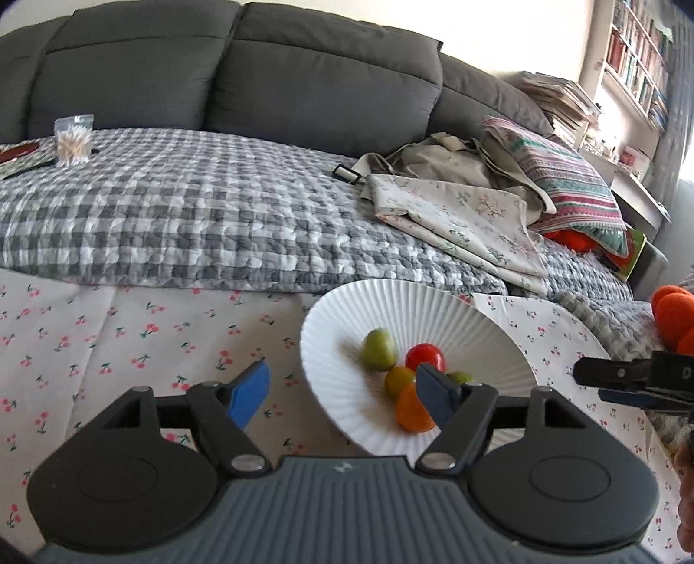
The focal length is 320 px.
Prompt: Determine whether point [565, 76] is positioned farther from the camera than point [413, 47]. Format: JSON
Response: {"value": true}

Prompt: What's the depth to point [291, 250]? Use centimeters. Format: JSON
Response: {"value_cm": 33.3}

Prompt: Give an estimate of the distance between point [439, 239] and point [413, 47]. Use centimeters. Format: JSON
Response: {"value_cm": 69.0}

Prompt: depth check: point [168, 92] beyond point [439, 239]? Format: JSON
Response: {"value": true}

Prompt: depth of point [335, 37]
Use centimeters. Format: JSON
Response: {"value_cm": 65.0}

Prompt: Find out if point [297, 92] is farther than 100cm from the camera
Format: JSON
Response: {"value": false}

